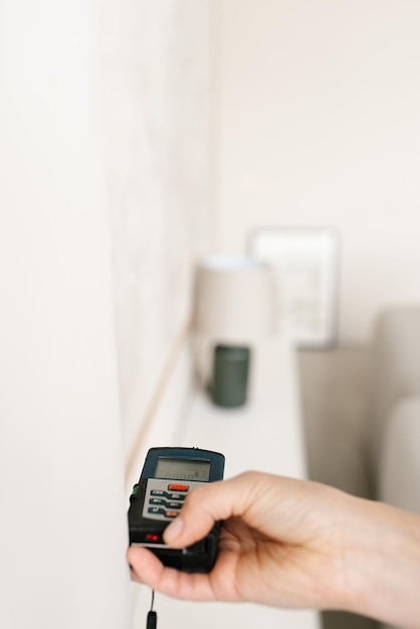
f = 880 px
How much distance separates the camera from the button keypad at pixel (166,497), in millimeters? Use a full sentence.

The button keypad at pixel (166,497) is at a depth of 637 millimeters.

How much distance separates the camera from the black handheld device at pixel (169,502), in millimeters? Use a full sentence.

The black handheld device at pixel (169,502) is at a depth of 632 millimeters.

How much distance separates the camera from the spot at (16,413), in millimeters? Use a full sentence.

The spot at (16,413) is at a depth of 484 millimeters.

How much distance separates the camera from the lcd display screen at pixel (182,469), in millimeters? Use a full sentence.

The lcd display screen at pixel (182,469) is at a depth of 657 millimeters.

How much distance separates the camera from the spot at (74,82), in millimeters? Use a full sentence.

The spot at (74,82) is at a depth of 505 millimeters.

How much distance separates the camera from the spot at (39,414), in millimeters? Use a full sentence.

The spot at (39,414) is at a depth of 500 millimeters.

